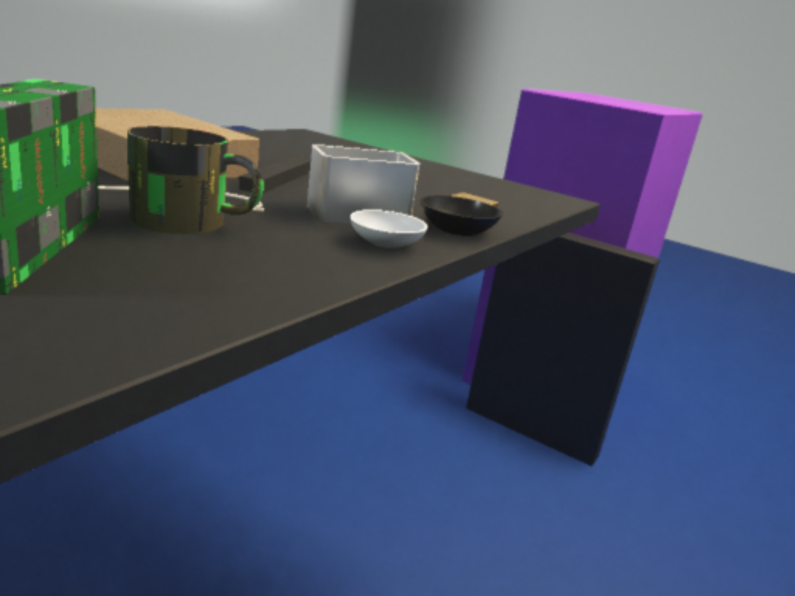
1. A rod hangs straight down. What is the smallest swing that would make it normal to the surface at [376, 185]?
90°
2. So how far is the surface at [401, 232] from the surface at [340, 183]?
0.088 meters
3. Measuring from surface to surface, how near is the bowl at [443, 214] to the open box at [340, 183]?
0.008 meters
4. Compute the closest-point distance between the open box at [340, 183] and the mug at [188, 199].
0.091 meters
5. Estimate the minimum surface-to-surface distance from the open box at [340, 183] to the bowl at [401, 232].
0.031 meters
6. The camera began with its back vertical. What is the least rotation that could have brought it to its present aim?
22°
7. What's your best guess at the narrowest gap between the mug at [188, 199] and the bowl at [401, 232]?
0.093 meters
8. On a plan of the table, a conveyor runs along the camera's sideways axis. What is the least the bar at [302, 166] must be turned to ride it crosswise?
10°
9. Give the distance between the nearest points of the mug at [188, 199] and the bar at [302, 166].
0.118 meters
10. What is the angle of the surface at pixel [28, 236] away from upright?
0°
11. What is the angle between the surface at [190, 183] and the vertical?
1°
